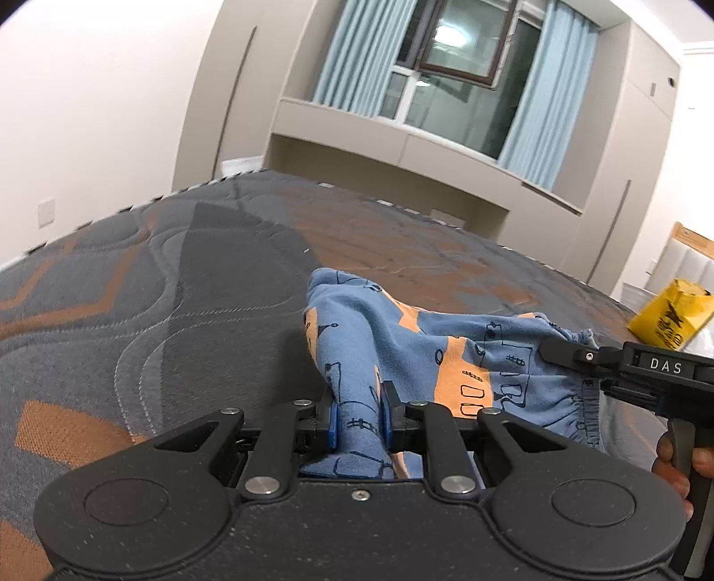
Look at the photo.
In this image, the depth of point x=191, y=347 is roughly 0.254 meters.
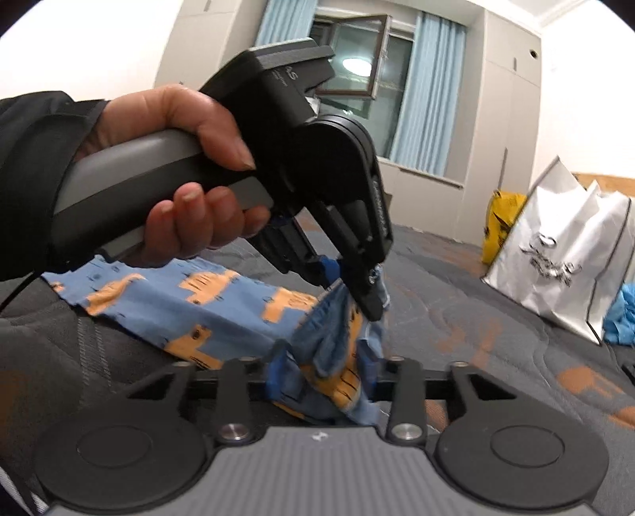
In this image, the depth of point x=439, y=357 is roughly 0.284 meters.
